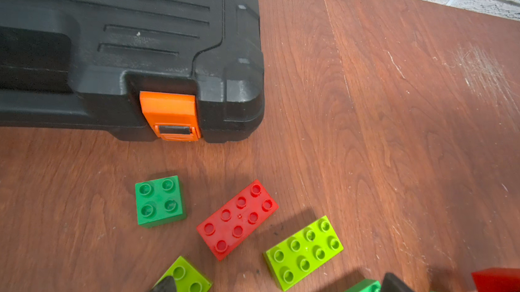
What's the approach distance from the fingertips to the long red brick at pixel (238, 219)?
Options: 30 mm | 119 mm | 48 mm | 75 mm

75 mm

What's the lateral misalignment of the long red brick at pixel (238, 219) relative to the jaws?
Options: 36 mm right | 36 mm left

36 mm left

